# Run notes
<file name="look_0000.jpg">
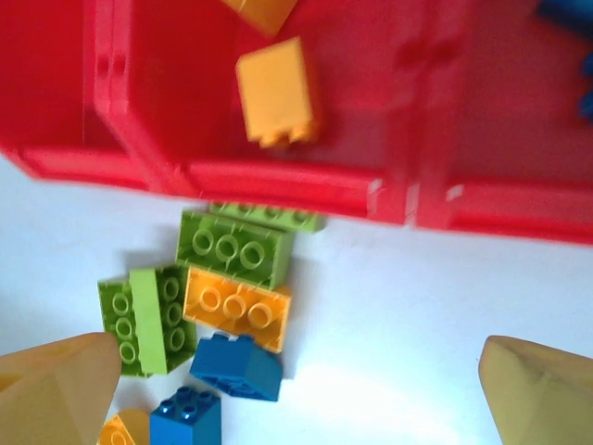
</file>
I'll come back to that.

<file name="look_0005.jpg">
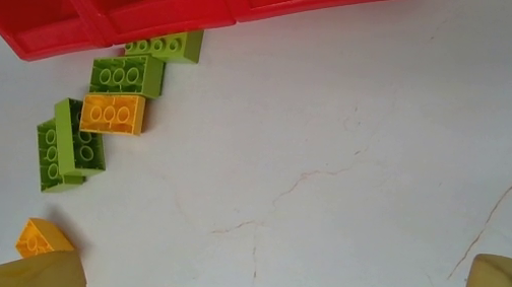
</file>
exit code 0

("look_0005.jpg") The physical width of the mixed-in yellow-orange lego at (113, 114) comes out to 3.2 cm.
